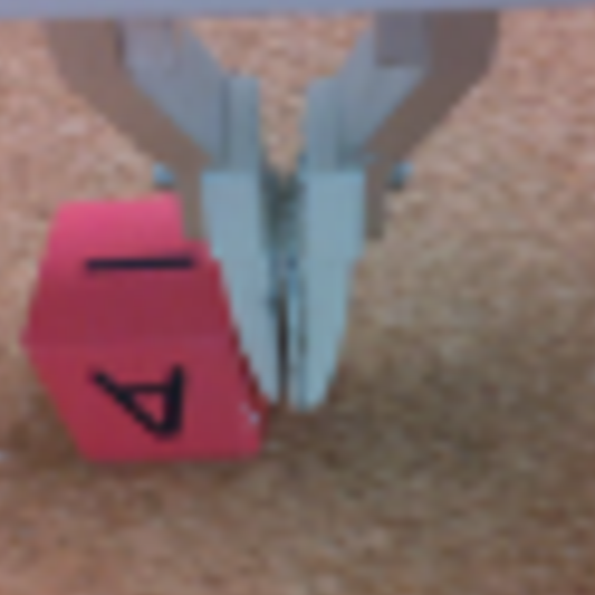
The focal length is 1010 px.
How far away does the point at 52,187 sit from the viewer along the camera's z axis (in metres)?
0.239

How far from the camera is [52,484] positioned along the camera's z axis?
0.187 meters

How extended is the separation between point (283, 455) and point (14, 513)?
5.0cm

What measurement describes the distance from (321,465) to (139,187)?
87mm

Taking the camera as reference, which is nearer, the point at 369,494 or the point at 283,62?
the point at 369,494

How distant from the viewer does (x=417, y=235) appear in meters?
0.222

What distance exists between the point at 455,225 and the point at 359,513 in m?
0.074

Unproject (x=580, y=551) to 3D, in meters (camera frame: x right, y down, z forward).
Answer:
(0.048, 0.044, 0.171)

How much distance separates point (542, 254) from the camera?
0.707 feet

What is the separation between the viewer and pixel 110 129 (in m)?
0.252

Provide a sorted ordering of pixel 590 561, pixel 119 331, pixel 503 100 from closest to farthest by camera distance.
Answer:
pixel 590 561 < pixel 119 331 < pixel 503 100

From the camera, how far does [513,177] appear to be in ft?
0.759

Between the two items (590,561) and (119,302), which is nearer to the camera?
(590,561)

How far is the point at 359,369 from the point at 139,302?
45mm

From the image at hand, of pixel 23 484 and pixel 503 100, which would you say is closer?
pixel 23 484

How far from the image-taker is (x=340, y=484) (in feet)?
0.599

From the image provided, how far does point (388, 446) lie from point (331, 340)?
4.6cm

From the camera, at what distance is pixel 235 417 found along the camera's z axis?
0.217 metres

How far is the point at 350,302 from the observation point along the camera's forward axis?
0.211m

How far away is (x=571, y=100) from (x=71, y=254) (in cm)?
13.3

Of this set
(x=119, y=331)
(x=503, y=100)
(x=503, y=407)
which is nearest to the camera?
(x=503, y=407)

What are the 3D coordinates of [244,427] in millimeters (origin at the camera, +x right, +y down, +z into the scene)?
(-10, 24, 187)

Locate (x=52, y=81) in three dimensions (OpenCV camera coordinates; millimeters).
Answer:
(-63, -56, 265)
